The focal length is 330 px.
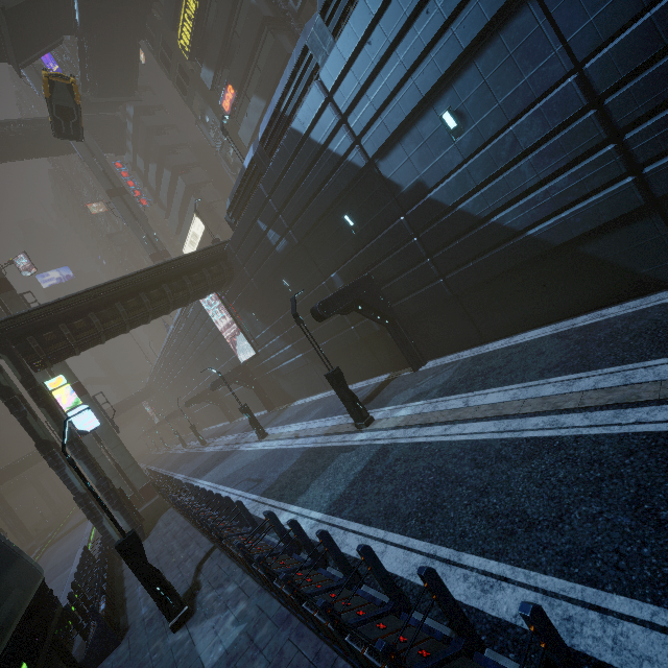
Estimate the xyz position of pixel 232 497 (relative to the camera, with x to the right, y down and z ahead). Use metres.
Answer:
(-4.39, 7.05, 14.41)

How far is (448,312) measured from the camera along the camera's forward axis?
13.6 meters

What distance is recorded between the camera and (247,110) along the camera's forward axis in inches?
1115

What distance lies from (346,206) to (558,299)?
887cm

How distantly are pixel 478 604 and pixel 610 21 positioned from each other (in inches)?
460

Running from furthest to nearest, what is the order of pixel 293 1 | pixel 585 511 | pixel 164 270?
pixel 293 1, pixel 164 270, pixel 585 511

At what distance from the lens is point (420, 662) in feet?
11.5

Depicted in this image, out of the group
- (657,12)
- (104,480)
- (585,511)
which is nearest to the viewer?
(585,511)

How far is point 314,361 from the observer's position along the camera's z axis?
72.7ft

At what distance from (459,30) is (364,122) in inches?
149

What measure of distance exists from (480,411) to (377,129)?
9.99 m

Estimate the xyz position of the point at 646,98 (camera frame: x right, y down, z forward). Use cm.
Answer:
(694, -523, 742)

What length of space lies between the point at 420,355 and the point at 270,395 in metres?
17.9

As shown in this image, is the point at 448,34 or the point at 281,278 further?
the point at 281,278

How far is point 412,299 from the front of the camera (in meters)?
14.2

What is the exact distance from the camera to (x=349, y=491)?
9078 millimetres

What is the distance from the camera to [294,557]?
294 inches

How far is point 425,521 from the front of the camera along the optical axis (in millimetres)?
6379

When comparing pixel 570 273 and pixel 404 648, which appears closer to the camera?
pixel 404 648

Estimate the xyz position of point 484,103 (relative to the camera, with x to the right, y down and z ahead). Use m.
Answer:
(4.32, -6.59, 9.56)

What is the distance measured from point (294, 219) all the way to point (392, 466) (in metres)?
12.6

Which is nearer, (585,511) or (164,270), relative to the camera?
(585,511)

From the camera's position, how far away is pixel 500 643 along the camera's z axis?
3.90 meters
